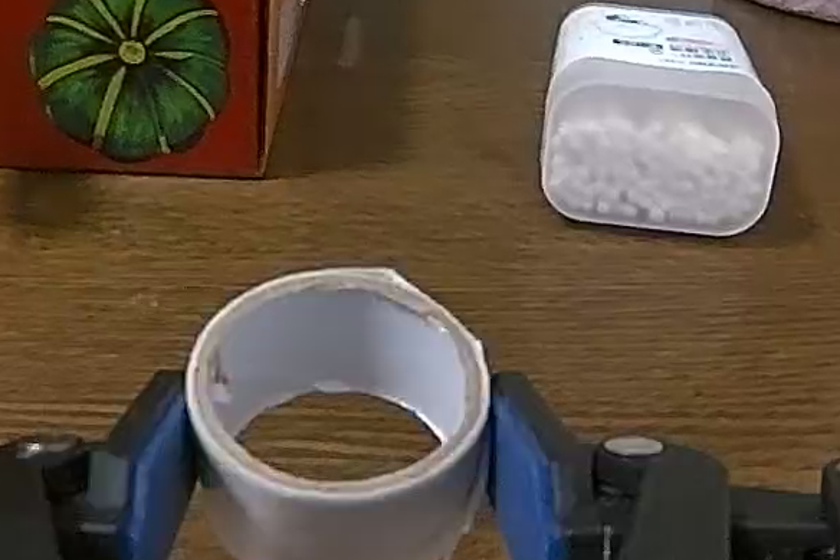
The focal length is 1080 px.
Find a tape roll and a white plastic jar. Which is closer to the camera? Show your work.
Tape roll: at (325, 330), depth: about 14.8 cm
White plastic jar: at (662, 115), depth: about 27.9 cm
Depths: 14.8 < 27.9
Closer: tape roll
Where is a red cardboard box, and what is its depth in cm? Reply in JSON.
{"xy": [53, 64], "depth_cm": 29.7}
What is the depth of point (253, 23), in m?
0.289
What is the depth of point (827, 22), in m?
0.455
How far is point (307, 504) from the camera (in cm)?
11.5
